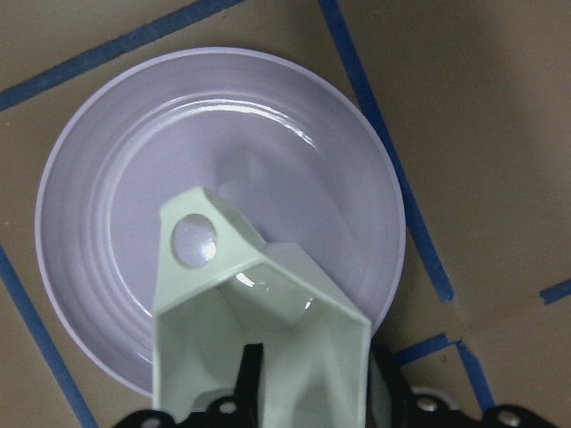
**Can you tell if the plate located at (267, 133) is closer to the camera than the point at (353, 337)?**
No.

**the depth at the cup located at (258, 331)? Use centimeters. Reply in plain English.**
The cup located at (258, 331) is at a depth of 23 centimeters.

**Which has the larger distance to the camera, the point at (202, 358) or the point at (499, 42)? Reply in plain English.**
From the camera's viewpoint, the farther of the point at (202, 358) and the point at (499, 42) is the point at (499, 42).

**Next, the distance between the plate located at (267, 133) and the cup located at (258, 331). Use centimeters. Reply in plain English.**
In the real scene, the plate located at (267, 133) and the cup located at (258, 331) are separated by 11 centimeters, point to point.

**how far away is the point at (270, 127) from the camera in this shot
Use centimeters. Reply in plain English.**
The camera sees the point at (270, 127) at a depth of 24 centimeters.

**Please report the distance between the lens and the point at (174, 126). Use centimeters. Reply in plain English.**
The distance between the lens and the point at (174, 126) is 24 centimeters.

